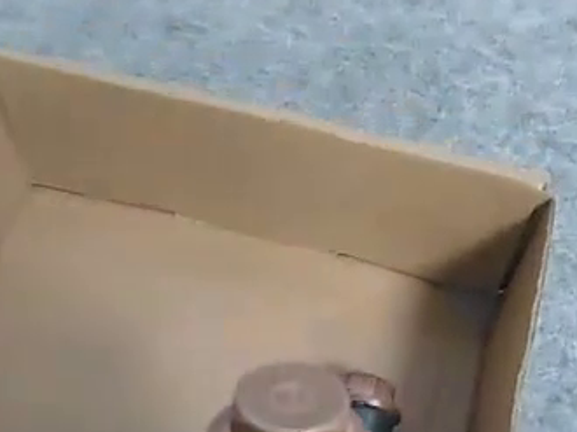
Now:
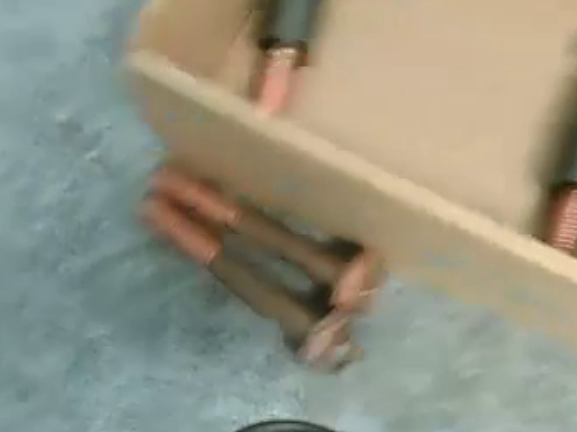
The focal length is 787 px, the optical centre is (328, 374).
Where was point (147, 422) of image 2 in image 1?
out of view
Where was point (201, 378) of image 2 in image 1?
out of view
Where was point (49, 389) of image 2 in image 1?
out of view
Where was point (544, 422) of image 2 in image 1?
out of view
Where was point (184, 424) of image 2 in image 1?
out of view
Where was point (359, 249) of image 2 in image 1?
out of view
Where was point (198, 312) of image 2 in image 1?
out of view
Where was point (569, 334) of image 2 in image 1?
out of view
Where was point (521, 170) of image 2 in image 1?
out of view
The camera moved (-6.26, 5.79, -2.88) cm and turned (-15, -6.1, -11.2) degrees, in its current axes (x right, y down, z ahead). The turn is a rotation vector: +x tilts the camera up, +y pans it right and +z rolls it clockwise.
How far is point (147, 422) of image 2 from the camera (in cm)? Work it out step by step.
Match in image 1: out of view, so can't triangulate
Depth by eye ~ 22.7 cm
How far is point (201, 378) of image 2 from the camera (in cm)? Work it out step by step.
Match in image 1: out of view, so can't triangulate
Depth by eye ~ 22.9 cm
